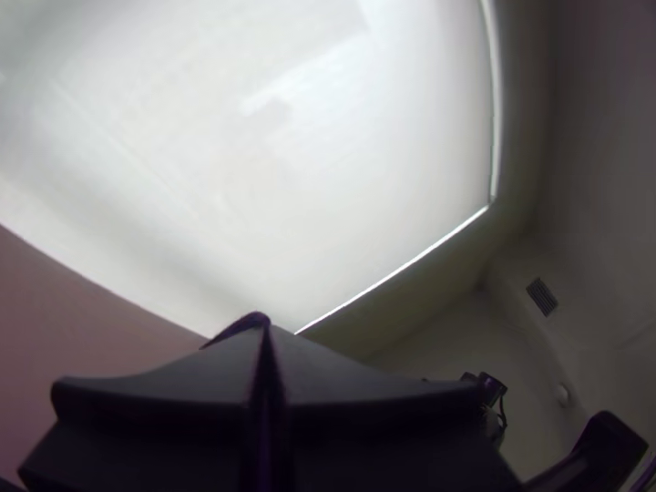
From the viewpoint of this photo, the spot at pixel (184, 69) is 18.5 in away.
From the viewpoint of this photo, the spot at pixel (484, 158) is 43.2 in away.
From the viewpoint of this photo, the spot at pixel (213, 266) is 33.5 in away.
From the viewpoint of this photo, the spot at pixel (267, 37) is 19.9 in away.
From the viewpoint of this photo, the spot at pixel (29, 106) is 12.9 in away.
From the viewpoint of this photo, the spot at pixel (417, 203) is 43.3 in away.
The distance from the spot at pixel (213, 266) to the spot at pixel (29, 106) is 25.4 in.
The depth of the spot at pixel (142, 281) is 29.6 in.
